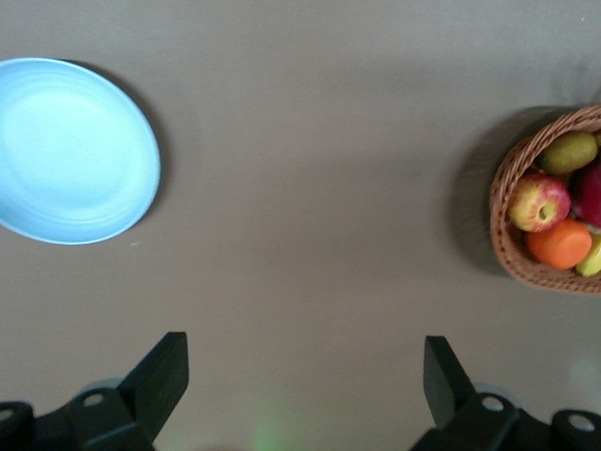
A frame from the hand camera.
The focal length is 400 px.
Which direction in the camera image, right or left, would you advise sending the gripper so it ends up farther from the small yellow-green fruit at 573,149? left
Looking through the wrist camera, on which side of the gripper would you not find the small yellow-green fruit at 573,149: right or left? left
Which side of the gripper, from the camera's view, would a correct description put the apple on, left or right? right
Would tapping the apple from the right move it closer to the middle of the image? yes
